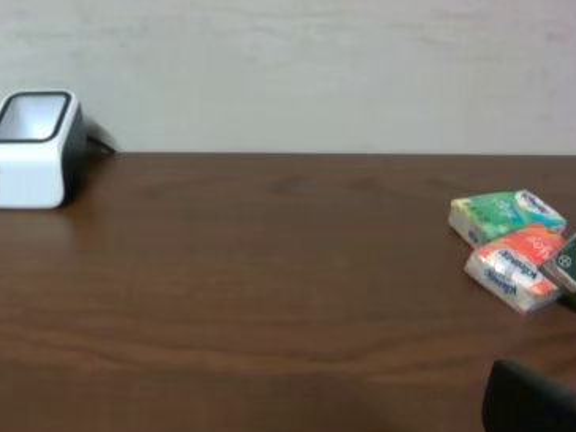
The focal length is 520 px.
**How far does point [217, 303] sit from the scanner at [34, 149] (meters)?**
Somewhere around 0.23 meters.

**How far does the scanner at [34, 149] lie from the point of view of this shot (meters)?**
It's 0.45 meters away.

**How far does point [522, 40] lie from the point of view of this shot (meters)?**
It's 0.57 meters away.

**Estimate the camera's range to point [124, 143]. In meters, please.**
That's 0.60 meters.

